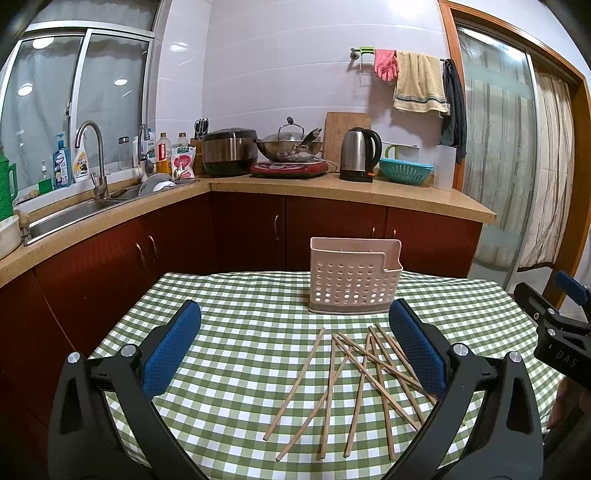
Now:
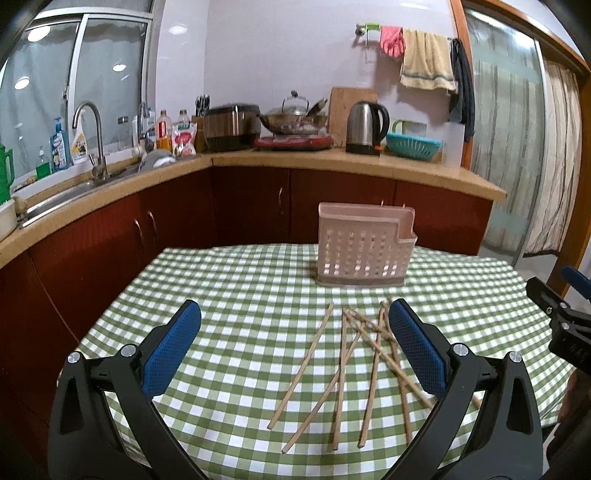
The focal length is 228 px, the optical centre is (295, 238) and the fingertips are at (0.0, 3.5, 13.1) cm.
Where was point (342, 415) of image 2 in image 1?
[329, 429]
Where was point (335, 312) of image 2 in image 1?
[325, 337]
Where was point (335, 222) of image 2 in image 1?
[326, 255]
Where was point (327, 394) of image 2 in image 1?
[317, 410]
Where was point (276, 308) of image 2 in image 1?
[271, 333]
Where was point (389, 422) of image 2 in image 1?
[372, 435]
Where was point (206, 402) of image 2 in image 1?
[208, 417]
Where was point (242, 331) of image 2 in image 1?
[240, 354]
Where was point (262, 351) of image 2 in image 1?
[258, 372]
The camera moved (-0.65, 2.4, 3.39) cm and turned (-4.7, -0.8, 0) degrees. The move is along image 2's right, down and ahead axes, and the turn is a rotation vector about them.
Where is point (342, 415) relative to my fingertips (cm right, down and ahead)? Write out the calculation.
In image 1: (329, 429)
Lens distortion: too large to triangulate
Depth ≈ 20.4 cm
Right of the camera ≈ 5.5 cm
Down from the camera ≈ 20.9 cm
From the fingertips = (right, down, depth) − fingertips = (5.5, 20.9, 20.4) − (0.0, 3.5, 13.1) = (5.5, 17.4, 7.3) cm
Is that point where the fingertips would close? no
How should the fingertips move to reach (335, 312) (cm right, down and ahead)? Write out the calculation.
In image 1: (325, 337)
Lens distortion: small
Without the rotation = (325, 337) rotated by (4.7, 0.8, 0) degrees = (327, 316)
Disparity in x = 327 − 335 = -8 px, too small to triangulate
Depth ≈ 36.8 cm
Right of the camera ≈ 6.7 cm
Down from the camera ≈ 12.5 cm
From the fingertips = (right, down, depth) − fingertips = (6.7, 12.5, 36.8) − (0.0, 3.5, 13.1) = (6.7, 9.0, 23.7) cm
Is that point where the fingertips would close? no
